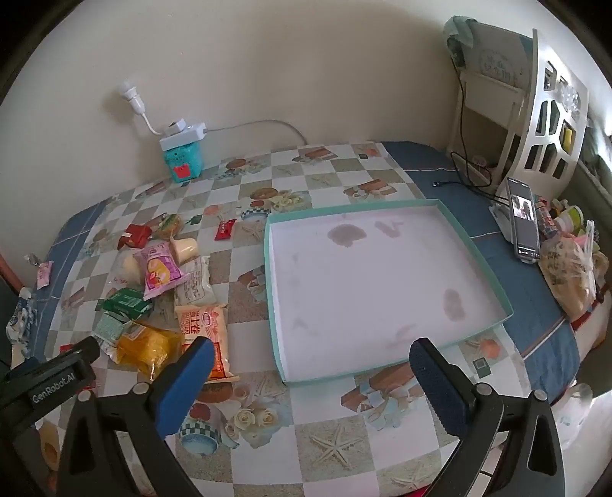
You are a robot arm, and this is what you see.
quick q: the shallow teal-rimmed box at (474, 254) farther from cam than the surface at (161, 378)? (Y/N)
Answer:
Y
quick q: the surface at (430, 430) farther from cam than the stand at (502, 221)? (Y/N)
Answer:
N
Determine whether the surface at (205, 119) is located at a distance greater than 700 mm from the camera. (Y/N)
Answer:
N
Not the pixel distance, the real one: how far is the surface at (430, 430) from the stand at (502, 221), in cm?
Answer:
I'd say 41.4 cm.
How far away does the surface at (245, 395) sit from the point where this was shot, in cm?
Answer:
The camera is 20.9 cm from the surface at (245, 395).
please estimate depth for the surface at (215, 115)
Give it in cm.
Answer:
About 44.0 cm.
